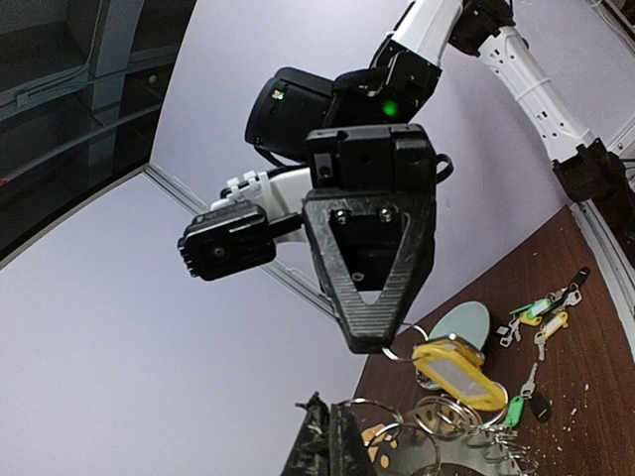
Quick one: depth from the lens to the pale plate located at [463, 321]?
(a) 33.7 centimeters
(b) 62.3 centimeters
(b)
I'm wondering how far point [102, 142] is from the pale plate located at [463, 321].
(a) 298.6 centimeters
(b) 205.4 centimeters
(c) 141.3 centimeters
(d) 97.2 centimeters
(a)
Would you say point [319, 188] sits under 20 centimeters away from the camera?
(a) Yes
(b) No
(a)
